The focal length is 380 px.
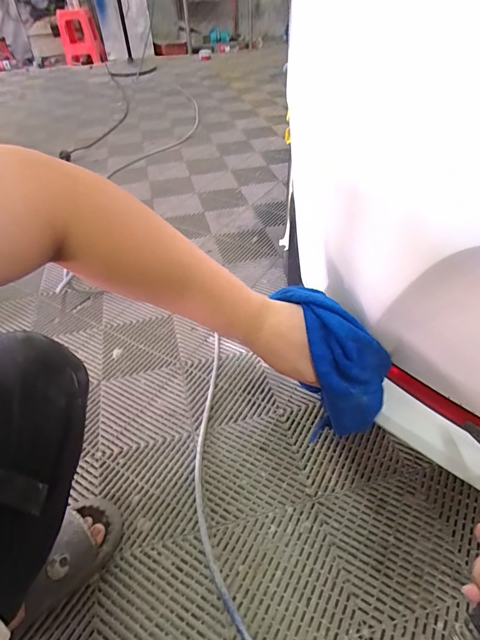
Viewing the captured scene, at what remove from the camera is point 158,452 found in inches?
32.83

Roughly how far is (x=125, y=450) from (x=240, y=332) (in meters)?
0.553

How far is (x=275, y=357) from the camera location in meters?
0.438

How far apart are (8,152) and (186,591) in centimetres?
69.0

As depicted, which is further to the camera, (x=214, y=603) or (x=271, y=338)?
(x=214, y=603)

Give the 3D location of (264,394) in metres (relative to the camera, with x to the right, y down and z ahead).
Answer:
(0.061, 0.183, 0.936)

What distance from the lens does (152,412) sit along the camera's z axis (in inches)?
35.90

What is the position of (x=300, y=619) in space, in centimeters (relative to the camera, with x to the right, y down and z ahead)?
(9.7, 48.2, 60.9)

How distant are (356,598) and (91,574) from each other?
0.447m

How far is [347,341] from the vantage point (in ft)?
1.356

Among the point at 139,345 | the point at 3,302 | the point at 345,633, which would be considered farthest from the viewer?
the point at 3,302

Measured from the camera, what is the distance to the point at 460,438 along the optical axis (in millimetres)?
429

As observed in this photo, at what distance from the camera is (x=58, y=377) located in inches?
17.55

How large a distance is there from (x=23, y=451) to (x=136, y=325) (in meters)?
0.736

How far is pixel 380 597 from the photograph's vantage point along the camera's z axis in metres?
0.628

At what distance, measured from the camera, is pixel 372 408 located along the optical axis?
0.449 meters

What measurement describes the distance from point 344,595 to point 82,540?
0.448m

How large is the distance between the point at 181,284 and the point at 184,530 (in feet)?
1.774

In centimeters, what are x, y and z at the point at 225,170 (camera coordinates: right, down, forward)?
(-7.3, -75.4, 191.4)

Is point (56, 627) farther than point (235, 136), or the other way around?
point (235, 136)

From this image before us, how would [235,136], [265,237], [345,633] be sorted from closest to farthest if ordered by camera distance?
1. [345,633]
2. [265,237]
3. [235,136]

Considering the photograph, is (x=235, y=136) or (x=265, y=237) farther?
(x=235, y=136)

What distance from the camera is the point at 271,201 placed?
1.720 meters
